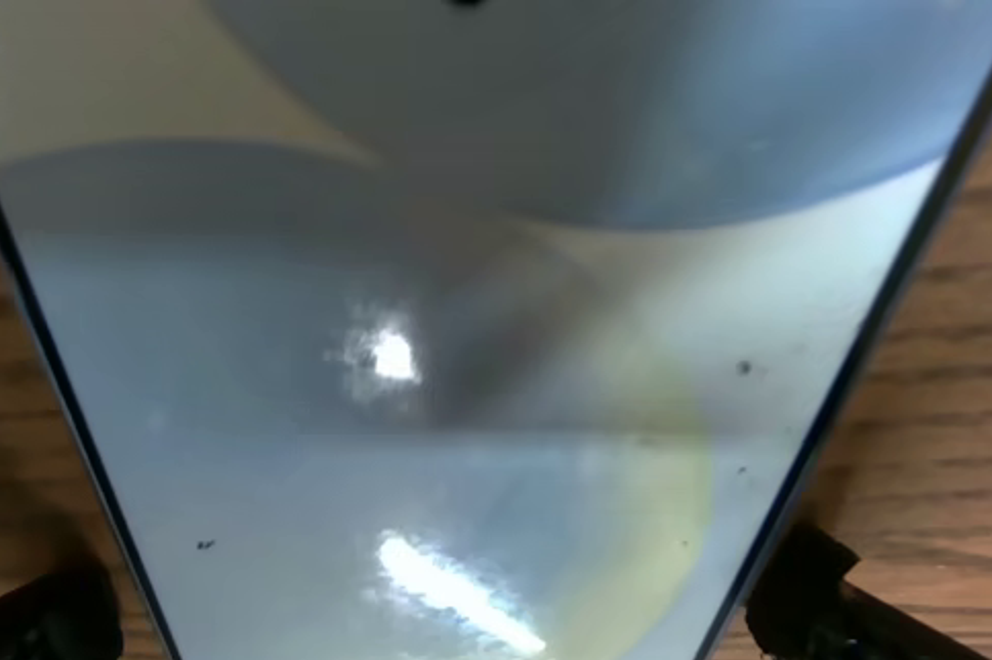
tip-to-phone offset: 5 millimetres right, 54 millimetres up, 11 millimetres back
